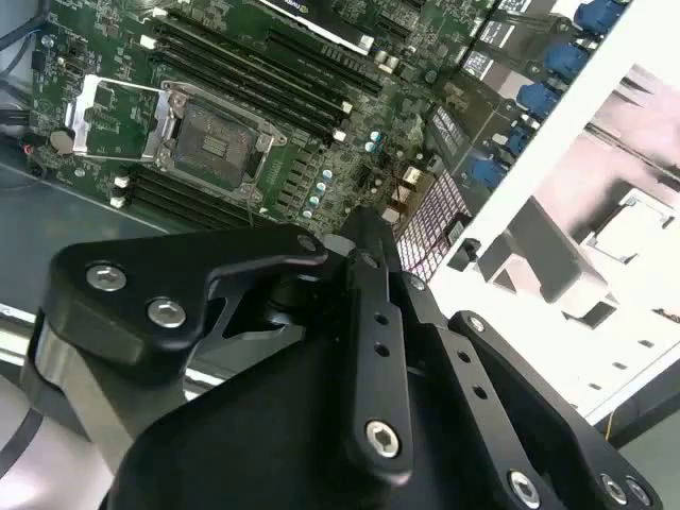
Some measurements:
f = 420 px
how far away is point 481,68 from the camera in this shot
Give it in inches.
12.1 inches.
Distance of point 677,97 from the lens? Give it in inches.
12.6 inches.
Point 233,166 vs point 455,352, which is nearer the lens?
Point 455,352.
